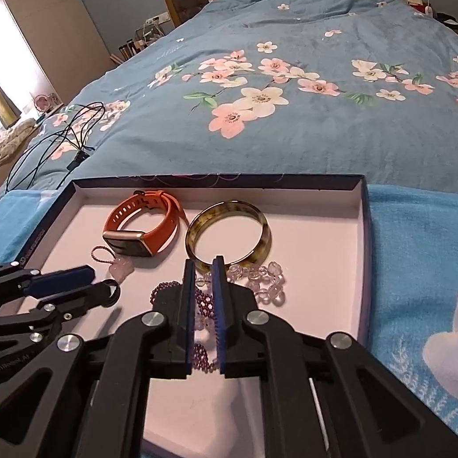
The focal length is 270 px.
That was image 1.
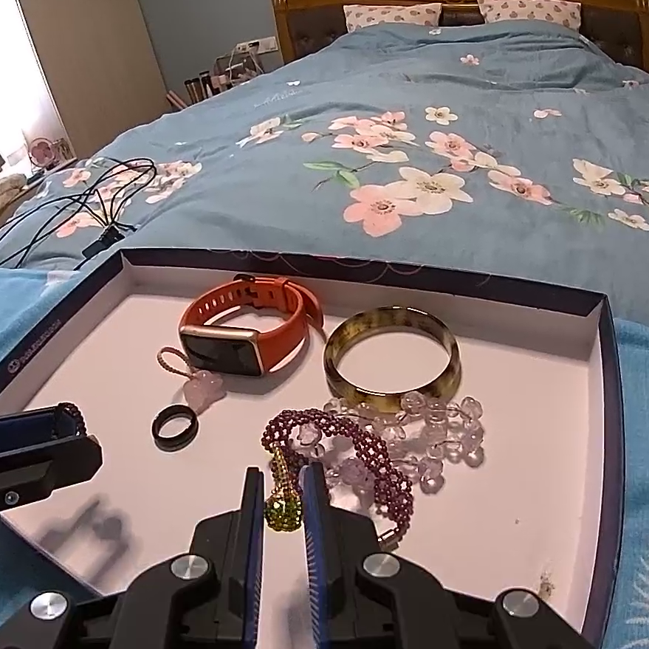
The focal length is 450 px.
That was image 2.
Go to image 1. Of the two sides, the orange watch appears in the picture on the left.
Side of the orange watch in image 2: left.
